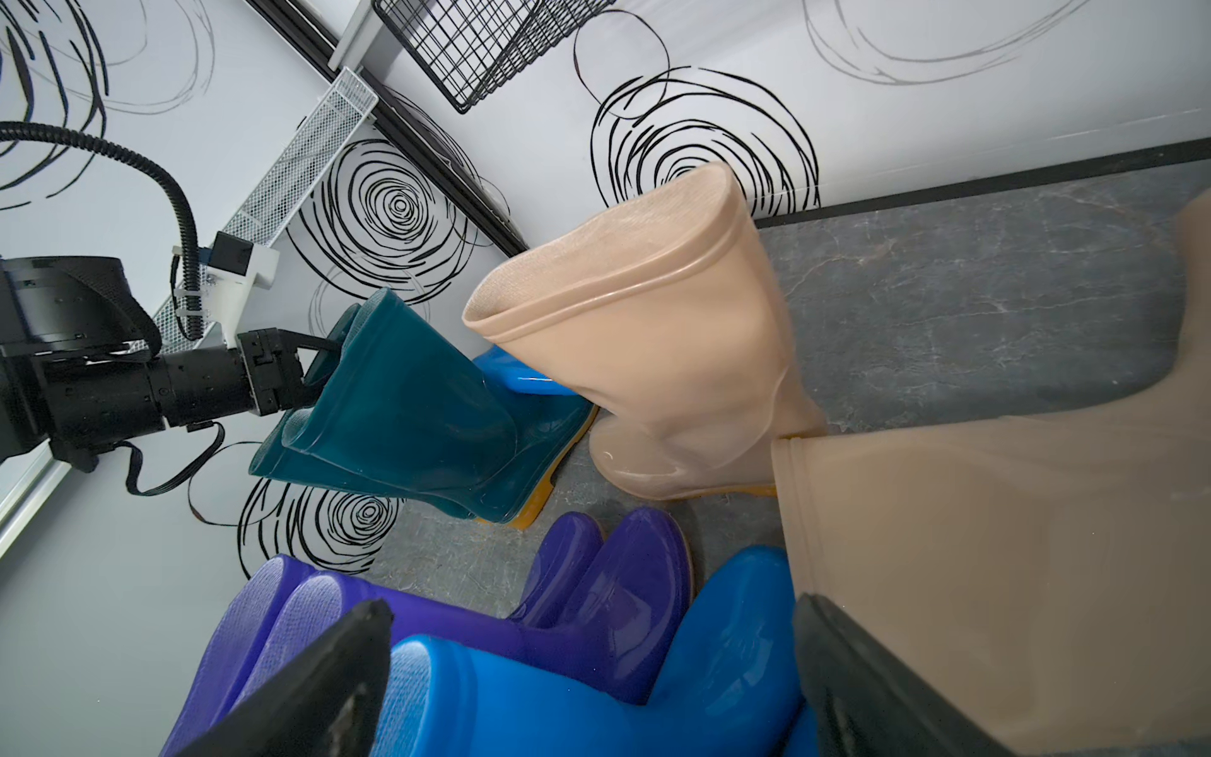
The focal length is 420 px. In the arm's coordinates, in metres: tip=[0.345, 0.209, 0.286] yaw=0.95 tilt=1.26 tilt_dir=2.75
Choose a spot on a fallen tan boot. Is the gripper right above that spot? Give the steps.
Fallen tan boot: at (984, 557)
Going straight down, the gripper lands at: (844, 726)
Offset right in the picture: about 0.098 m
Offset up in the picture: about 0.053 m
Picture right, in the arm's axes = (cos(yaw), sin(yaw)) = (cos(0.95), sin(0.95)) = (0.582, 0.813)
Picture up, in the arm's axes = (-sin(yaw), cos(yaw)) = (-0.813, 0.582)
Move = offset right * picture right + offset up * picture up = 0.098 * (0.582, 0.813) + 0.053 * (-0.813, 0.582) = (0.014, 0.111) m
Goal = tip + move = (0.345, 0.209) + (0.014, 0.111) = (0.359, 0.320) m
Distance to move = sqrt(0.014^2 + 0.111^2) = 0.112 m
Lined up (within 0.02 m)? 0.112 >= 0.02, so no
